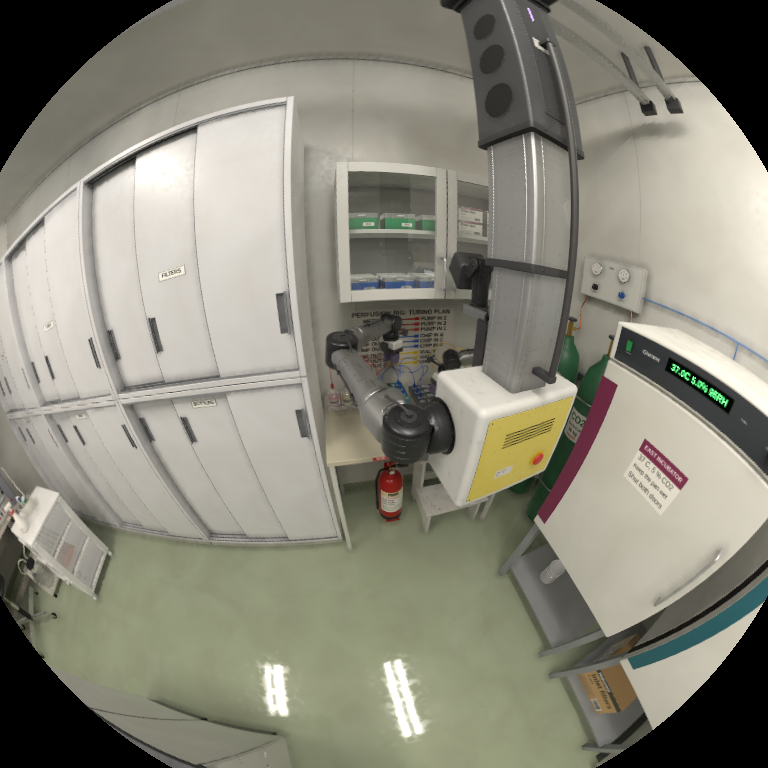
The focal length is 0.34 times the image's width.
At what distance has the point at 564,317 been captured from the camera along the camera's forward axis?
0.362m

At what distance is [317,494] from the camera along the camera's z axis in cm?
116.2

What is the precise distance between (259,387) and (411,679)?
1.479 meters

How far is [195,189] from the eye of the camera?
1.655 feet

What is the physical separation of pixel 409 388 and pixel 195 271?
1.136 m

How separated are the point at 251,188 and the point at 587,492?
1.381 meters

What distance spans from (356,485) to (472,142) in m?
2.269

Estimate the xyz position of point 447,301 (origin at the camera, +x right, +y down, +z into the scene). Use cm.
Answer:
(33.2, -43.1, 131.0)

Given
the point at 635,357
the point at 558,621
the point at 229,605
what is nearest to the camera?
the point at 635,357

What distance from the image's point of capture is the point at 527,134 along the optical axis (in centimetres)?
24.2

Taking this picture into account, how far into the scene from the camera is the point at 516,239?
36.1 centimetres

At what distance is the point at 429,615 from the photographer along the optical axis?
0.982m

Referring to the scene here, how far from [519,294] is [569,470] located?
2.159 ft

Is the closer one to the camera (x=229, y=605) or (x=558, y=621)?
(x=558, y=621)

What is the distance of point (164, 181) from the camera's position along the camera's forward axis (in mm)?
463

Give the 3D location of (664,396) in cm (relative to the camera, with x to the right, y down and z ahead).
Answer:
(65.2, 2.9, 36.4)

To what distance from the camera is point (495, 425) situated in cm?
43.8

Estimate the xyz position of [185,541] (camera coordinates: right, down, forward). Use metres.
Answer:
(-1.358, 1.077, 1.217)

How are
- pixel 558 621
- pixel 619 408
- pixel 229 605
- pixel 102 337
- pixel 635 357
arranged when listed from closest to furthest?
pixel 635 357, pixel 619 408, pixel 102 337, pixel 558 621, pixel 229 605

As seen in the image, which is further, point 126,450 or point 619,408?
point 126,450

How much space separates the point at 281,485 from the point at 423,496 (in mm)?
813

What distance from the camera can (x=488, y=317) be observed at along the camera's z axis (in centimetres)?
53.5

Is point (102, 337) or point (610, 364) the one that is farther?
point (102, 337)
